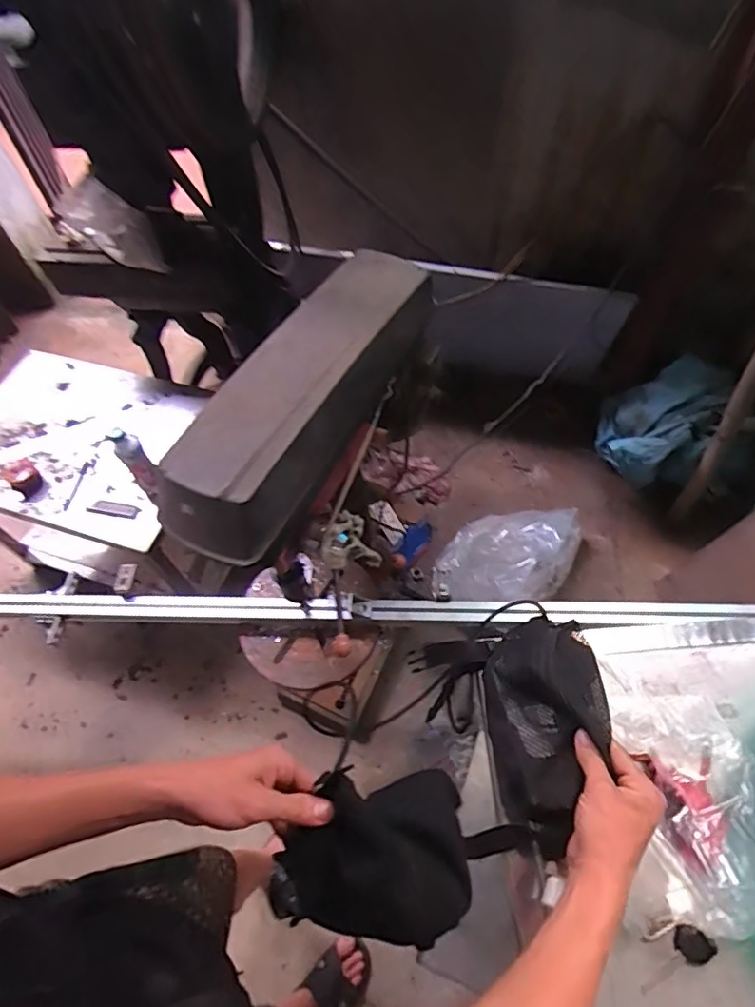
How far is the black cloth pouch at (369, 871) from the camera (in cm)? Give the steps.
Edges: (270, 886), (471, 886)
Real size: about 16.9 cm
Size in pixels = 471 - 270 = 201 px
Focal length: about 550 px
Depth = focal length * real size / size in pixels = 550 * 16.9 / 201 = 46.2 cm
